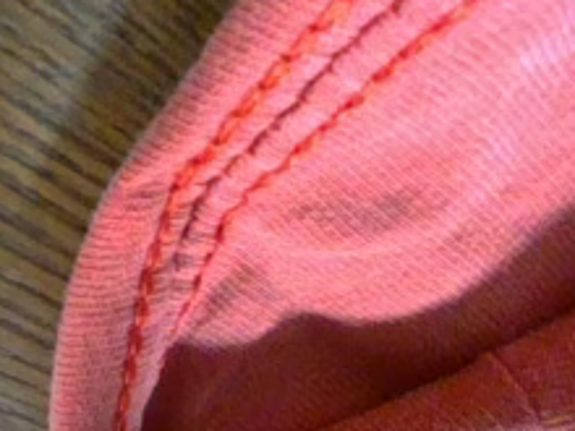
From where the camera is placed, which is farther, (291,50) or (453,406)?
(453,406)

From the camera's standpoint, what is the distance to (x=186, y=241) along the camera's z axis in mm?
74

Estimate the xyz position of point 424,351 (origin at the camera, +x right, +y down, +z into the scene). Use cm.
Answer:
(1.4, 1.5, 9.4)

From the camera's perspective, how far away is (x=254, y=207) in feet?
0.247

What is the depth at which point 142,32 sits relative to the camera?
0.064 m

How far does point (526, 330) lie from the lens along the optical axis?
3.88 inches

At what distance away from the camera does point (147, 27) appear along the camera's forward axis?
0.208ft

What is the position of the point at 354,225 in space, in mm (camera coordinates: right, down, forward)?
(6, 1, 81)

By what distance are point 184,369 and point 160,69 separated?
3.2 centimetres

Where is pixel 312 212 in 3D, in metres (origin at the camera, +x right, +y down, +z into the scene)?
(0.002, 0.000, 0.078)

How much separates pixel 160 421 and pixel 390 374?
0.026m

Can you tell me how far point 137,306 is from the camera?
0.246 feet

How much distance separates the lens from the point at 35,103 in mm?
63

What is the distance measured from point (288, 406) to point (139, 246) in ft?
0.096

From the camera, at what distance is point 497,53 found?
76 millimetres

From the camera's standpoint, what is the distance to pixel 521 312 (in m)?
0.097

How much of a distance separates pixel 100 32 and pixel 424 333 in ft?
0.160

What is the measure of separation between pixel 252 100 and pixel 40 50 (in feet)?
0.056

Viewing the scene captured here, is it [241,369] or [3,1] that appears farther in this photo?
[241,369]
